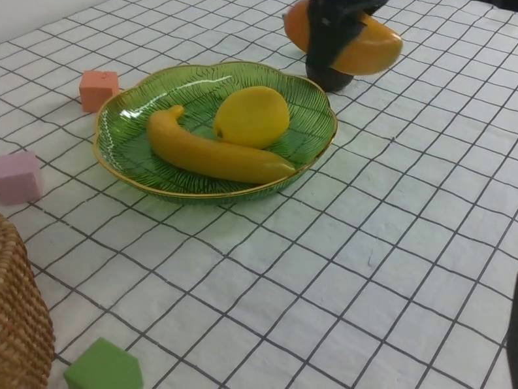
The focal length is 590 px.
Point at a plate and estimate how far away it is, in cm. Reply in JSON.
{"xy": [191, 85], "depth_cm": 69.0}
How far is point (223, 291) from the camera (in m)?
0.485
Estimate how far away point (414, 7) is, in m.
0.956
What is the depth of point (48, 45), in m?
0.800
